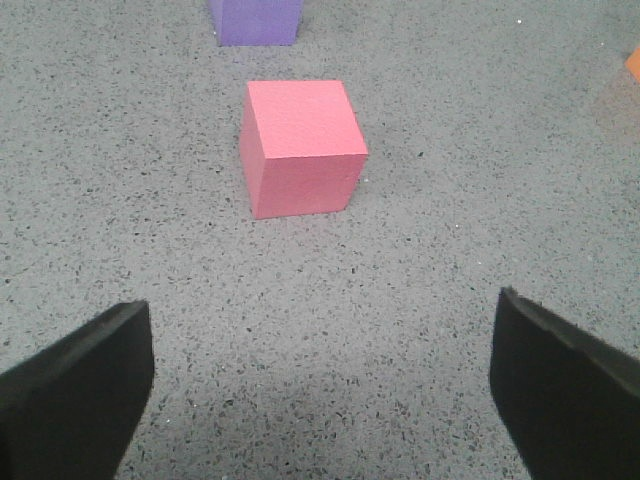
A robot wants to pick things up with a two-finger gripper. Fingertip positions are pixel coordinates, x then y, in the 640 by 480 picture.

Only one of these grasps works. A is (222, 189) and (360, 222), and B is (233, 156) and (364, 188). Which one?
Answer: B

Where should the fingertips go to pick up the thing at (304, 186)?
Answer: [[230, 156], [368, 185]]

